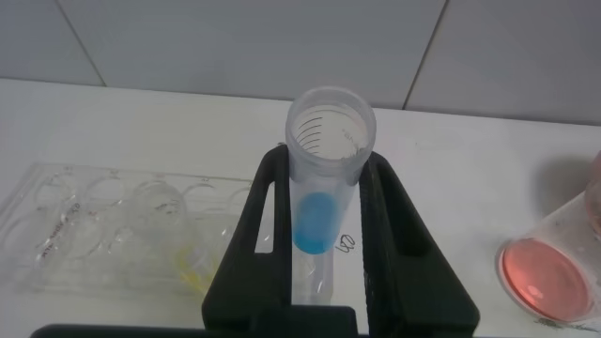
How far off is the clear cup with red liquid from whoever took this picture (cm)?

27.2 centimeters.

